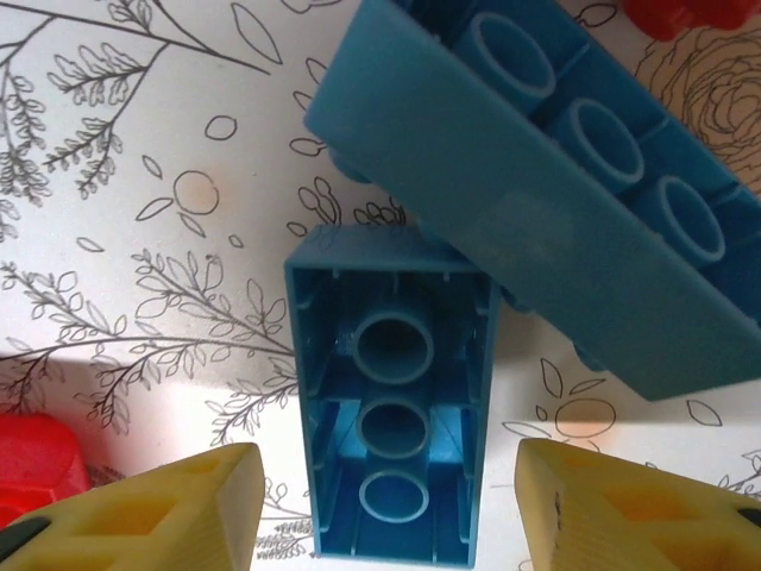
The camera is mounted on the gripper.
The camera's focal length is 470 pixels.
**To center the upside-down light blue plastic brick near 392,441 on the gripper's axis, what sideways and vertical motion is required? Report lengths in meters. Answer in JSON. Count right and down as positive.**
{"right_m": 0.000, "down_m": -0.011}

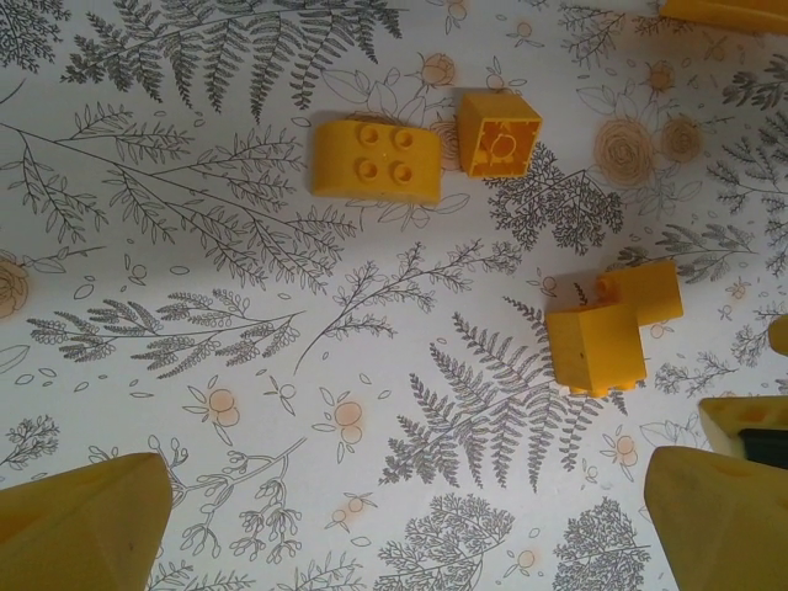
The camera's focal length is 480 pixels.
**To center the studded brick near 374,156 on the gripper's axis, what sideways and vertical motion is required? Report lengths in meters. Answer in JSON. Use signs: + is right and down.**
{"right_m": -0.013, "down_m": -0.034}

